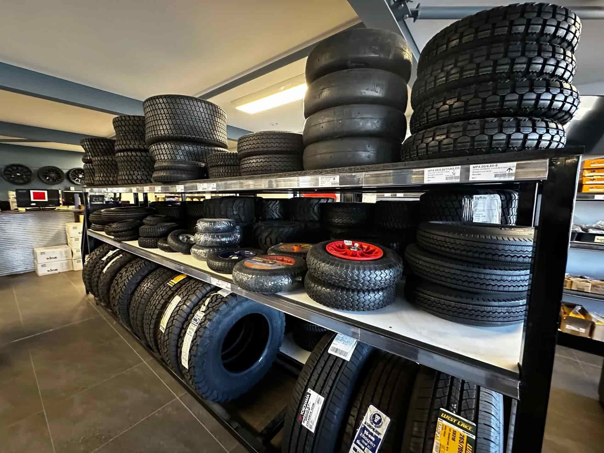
[request] Exceeds 710 millimeters in width: the stack of tire located at (355, 99)? (Y/N)
[reply] N
[request] Estimate the actual length of the tire located at (499, 103). (Unit: millimetres) Number only.
[reply] 450
[request] Tell me the distance from the viewpoint to the stack of tire located at (355, 99). (Unit: millimetres) Number only.
[reply] 913
